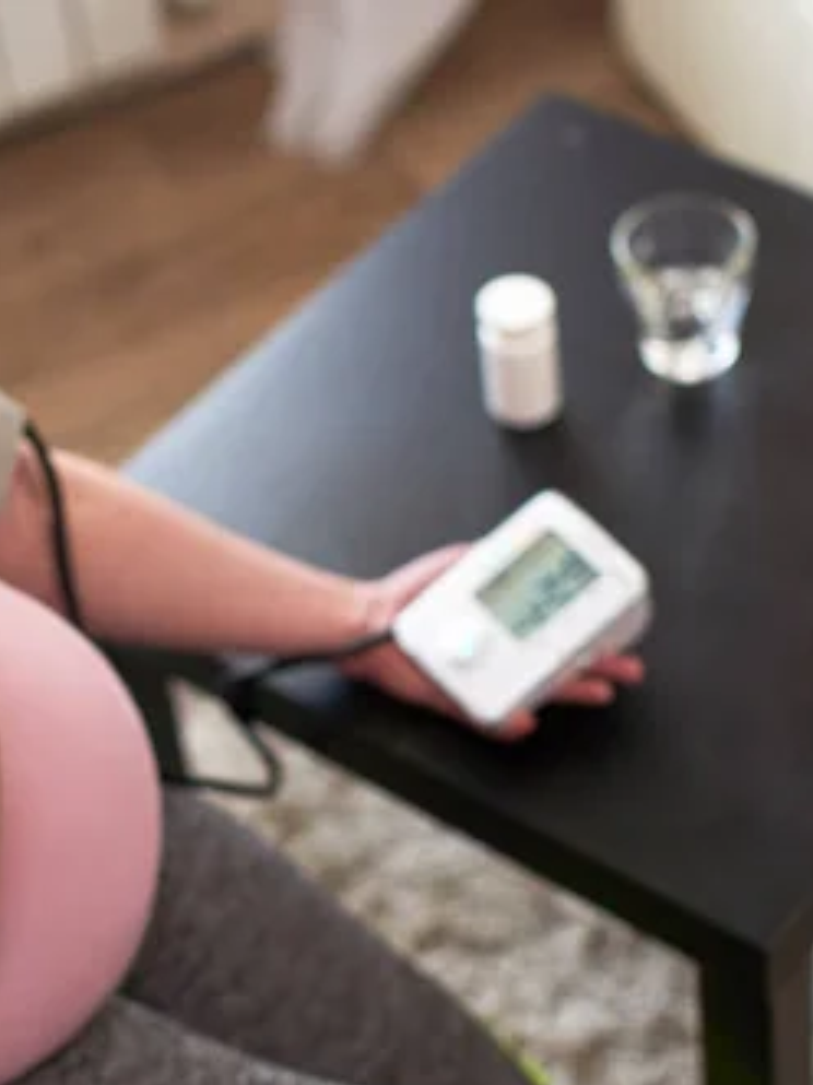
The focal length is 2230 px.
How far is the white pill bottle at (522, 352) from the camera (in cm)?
138.5
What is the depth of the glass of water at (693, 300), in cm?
143.8
